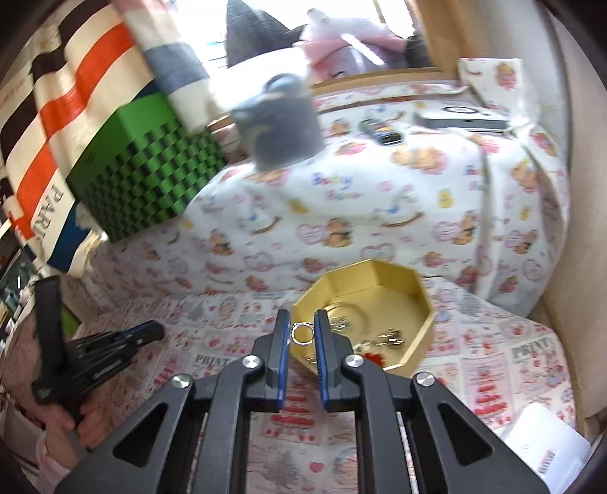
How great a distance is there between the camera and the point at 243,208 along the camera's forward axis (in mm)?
217

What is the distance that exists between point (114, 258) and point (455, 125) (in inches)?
20.81

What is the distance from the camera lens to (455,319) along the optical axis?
18.7 centimetres

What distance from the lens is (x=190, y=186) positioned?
0.746ft

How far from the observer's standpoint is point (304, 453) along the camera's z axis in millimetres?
134

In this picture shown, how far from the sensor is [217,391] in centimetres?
6.1

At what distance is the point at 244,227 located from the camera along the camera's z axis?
0.23 meters

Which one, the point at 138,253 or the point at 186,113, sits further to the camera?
the point at 138,253

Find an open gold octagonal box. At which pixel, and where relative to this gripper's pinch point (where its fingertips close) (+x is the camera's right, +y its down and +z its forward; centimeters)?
(417,304), offset (10.9, 0.9, 6.9)

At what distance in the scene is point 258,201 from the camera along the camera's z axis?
8.28 inches

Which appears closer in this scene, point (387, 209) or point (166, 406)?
point (166, 406)

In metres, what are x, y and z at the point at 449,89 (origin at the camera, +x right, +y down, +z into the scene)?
(0.180, -0.202, 0.184)

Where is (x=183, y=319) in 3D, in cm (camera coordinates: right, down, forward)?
(-17.3, 9.2, 29.9)

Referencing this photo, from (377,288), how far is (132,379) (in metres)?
0.35

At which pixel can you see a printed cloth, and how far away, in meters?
(235, 342), 0.245 meters

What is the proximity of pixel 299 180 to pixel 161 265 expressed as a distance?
0.26 metres

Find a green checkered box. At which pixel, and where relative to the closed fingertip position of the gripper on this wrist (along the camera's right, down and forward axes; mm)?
(151,171), offset (-142, -117, 46)

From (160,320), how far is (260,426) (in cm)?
24.5

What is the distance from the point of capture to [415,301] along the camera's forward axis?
0.663ft

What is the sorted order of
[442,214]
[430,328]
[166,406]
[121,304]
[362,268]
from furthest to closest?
1. [121,304]
2. [362,268]
3. [442,214]
4. [430,328]
5. [166,406]
